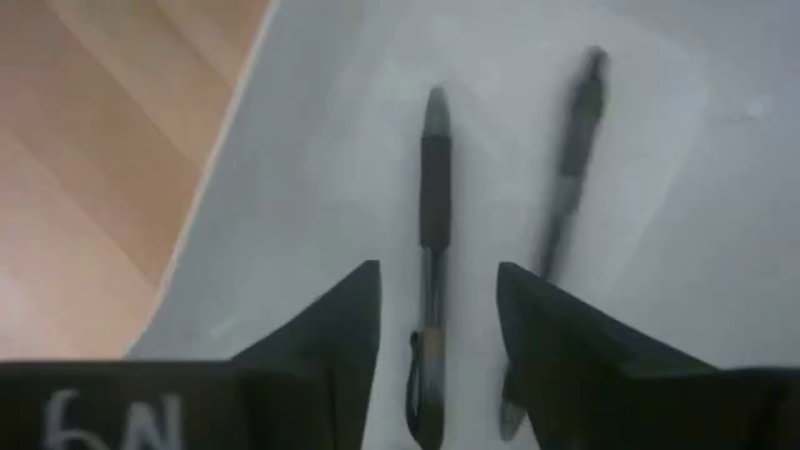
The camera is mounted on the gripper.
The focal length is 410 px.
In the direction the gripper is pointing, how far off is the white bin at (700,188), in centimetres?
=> Something like 3.6 centimetres.
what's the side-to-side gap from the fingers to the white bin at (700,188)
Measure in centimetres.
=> Just about 9.1 centimetres right.
